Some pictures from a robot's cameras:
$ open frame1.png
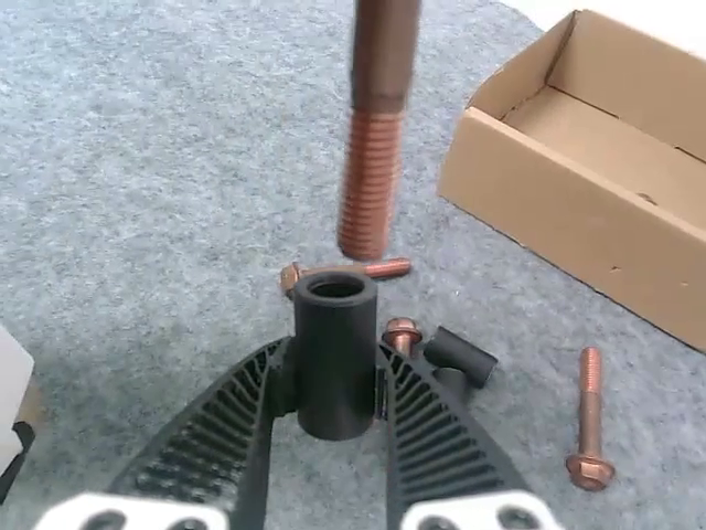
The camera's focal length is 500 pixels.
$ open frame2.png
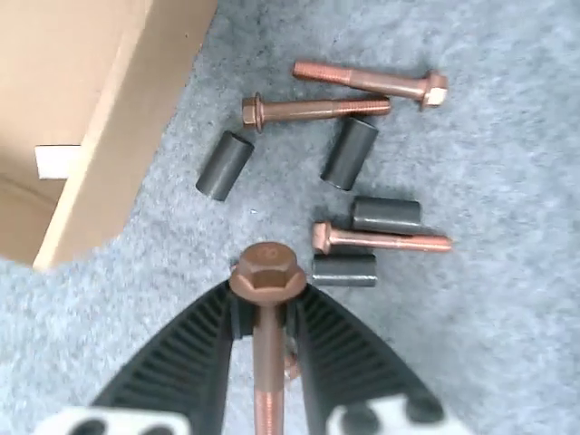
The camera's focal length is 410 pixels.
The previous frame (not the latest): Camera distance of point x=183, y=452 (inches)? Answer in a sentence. The range from the camera to point x=183, y=452 is 3.3 in.
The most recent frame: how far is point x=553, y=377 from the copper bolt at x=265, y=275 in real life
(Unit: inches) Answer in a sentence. distance from the copper bolt at x=265, y=275 to point x=553, y=377 is roughly 8.5 in
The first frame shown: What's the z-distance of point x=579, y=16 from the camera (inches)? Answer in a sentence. The camera is separated from point x=579, y=16 by 15.0 in.
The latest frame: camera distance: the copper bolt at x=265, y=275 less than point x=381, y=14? yes
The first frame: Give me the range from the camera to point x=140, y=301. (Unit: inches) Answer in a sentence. From where the picture was taken, point x=140, y=301 is about 10.1 in away.
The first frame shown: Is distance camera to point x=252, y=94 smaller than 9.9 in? no
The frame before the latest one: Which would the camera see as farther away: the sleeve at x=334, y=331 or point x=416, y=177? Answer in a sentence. Comparing point x=416, y=177 and the sleeve at x=334, y=331, the more distant object is point x=416, y=177.
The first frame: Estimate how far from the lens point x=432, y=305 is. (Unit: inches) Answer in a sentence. From the lens, point x=432, y=305 is about 11.1 in away.
